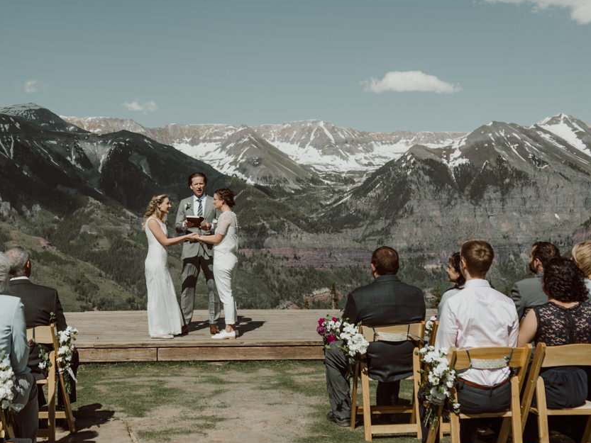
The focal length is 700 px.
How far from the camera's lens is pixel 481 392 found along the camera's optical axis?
5.66 m

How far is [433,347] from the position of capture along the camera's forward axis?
18.7ft

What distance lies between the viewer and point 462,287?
6148mm

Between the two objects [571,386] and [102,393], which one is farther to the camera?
[102,393]

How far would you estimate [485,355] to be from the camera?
5.46 metres

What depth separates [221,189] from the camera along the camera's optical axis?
10279mm

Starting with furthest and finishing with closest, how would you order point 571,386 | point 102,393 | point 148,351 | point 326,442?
point 148,351 > point 102,393 > point 326,442 > point 571,386

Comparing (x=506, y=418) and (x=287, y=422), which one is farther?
(x=287, y=422)

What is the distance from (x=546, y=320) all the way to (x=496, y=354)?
64 cm

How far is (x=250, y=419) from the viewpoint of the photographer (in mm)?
7702

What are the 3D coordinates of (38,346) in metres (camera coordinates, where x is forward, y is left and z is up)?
(6.48, 2.43, -1.17)

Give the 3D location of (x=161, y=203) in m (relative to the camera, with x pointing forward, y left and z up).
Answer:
(10.21, 2.00, 0.27)

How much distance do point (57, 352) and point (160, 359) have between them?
4476 millimetres

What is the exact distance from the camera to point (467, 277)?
622cm

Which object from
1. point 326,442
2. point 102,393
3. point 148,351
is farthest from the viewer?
point 148,351

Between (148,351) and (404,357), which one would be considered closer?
(404,357)

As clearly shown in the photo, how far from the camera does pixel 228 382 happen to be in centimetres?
960

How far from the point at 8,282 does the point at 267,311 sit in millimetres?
9088

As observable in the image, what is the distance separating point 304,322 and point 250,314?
1677mm

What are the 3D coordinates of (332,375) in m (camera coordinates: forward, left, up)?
(7.54, -0.34, -1.58)

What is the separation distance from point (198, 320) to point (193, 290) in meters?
2.64

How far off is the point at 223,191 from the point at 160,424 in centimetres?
426

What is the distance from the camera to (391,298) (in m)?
6.89
